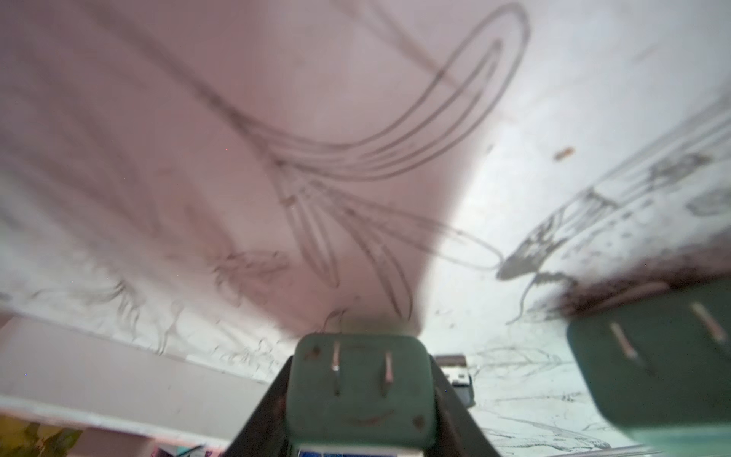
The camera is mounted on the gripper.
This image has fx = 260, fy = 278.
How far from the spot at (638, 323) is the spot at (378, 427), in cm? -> 7.0 cm.
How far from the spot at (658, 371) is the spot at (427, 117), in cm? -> 7.7 cm.
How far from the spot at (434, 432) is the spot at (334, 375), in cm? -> 3.0 cm.
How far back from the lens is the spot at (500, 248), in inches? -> 2.4 in.
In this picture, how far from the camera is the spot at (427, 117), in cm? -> 4.3 cm.
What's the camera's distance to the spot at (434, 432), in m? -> 0.069 m.
